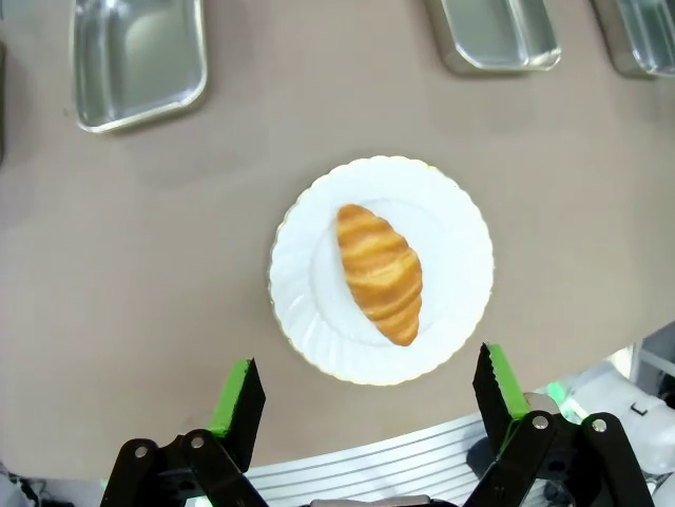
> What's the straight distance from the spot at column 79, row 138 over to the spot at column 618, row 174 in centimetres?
63.4
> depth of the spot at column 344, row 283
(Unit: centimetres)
36.3
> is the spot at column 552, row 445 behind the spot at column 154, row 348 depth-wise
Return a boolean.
False
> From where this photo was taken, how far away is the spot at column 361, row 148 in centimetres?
35.4
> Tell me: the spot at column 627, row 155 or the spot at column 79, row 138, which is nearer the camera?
spot at column 79, row 138
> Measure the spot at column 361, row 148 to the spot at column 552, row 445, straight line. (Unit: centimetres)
31.4
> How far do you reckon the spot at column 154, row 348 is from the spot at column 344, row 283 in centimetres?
20.8
